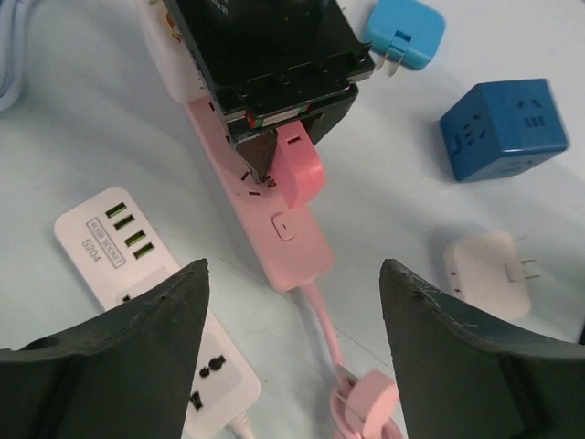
If paint floods the photo upward from the bottom, does the plug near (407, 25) stay clear of it longer than the pink power strip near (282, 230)?
A) no
B) yes
B)
After rotating the image 180 degrees, is the pink power strip on the right or left of the plug?
A) right
B) left
A)
Would it be wrong to deny that the pink power strip is to the left of the plug, from the camera's perspective?
A) yes
B) no
A)
